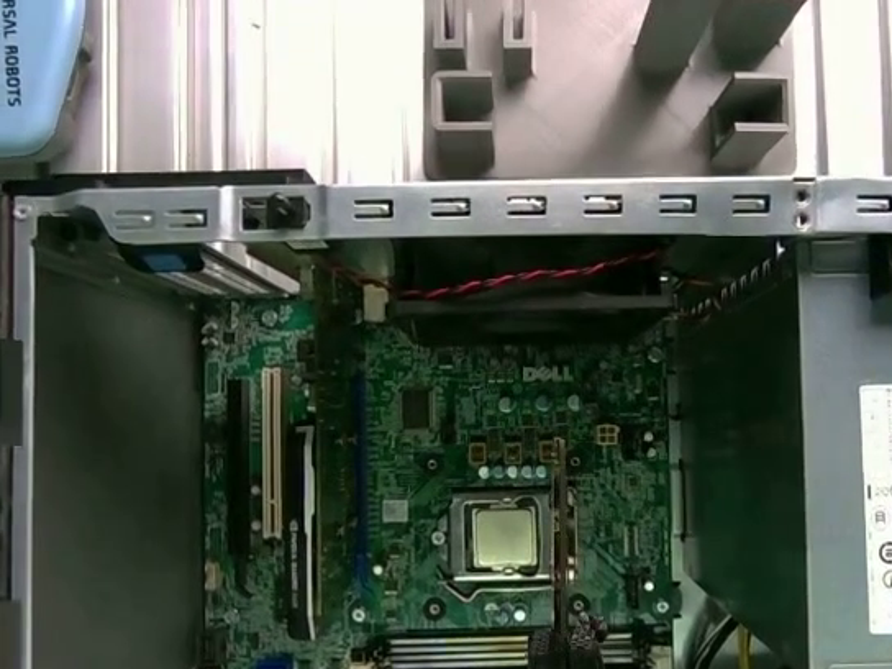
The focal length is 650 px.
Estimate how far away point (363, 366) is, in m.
0.34
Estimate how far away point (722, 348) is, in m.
0.28
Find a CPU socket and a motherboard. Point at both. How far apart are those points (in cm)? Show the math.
CPU socket: pixel (500, 528), depth ≈ 33.6 cm
Motherboard: pixel (381, 492), depth ≈ 34.1 cm
Offset across the image ≈ 6.5 cm
Depth offset = 34.1 − 33.6 = 0.5 cm
Straight-line distance = √(offset across the image² + depth offset²) = √(6.5² + 0.5²) = 6.5 cm
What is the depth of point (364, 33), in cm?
36.1
